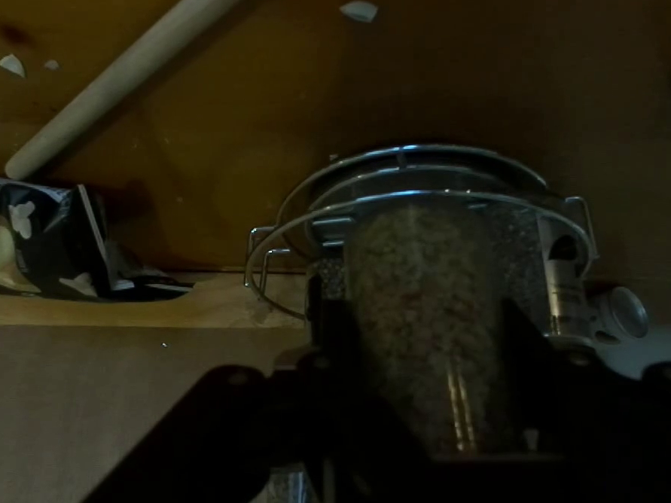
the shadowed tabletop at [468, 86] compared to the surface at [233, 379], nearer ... the surface at [233, 379]
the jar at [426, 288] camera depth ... 15 cm
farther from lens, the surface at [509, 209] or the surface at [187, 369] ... the surface at [187, 369]
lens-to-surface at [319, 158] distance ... 28 cm
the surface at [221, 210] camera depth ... 32 cm
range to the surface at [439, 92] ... 24 cm
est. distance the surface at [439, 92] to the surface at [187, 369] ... 24 cm
